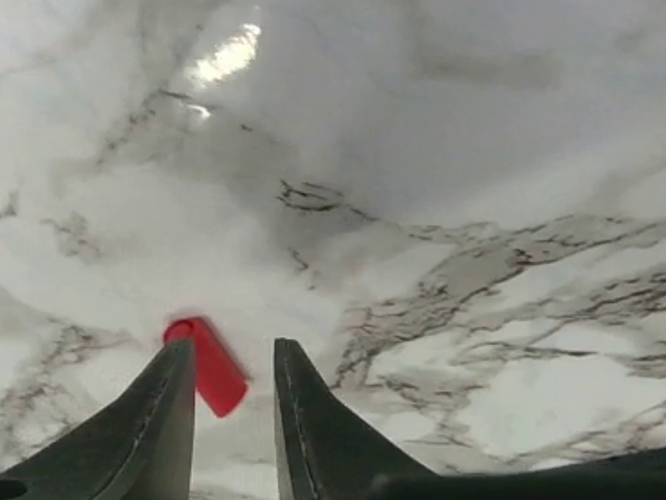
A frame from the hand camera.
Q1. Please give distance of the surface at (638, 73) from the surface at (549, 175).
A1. 2.5 cm

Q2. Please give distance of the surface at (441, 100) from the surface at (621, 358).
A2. 8.7 cm

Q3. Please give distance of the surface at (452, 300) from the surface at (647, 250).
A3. 4.3 cm

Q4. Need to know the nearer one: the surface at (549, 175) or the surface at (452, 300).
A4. the surface at (549, 175)

